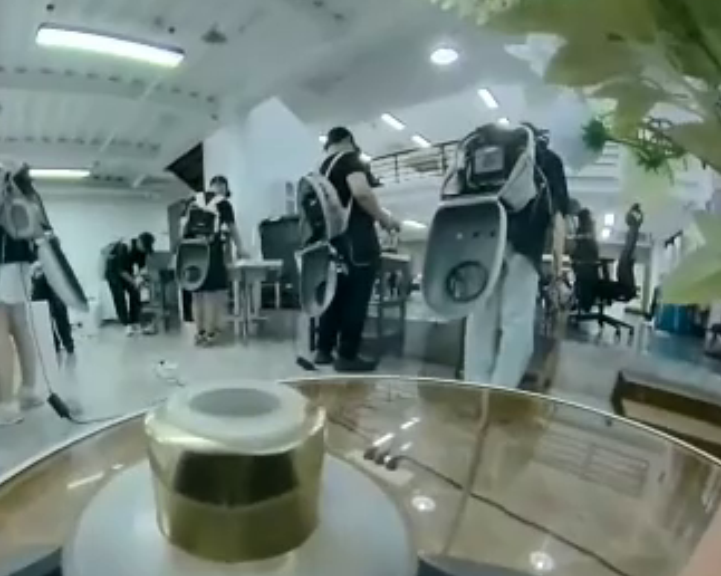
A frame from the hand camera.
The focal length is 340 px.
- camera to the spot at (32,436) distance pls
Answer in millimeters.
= 784
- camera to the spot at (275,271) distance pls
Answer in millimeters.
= 3230
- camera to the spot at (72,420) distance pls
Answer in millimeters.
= 972
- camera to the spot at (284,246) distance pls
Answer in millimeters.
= 3518
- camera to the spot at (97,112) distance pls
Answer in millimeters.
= 3034
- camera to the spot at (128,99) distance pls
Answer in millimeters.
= 2833
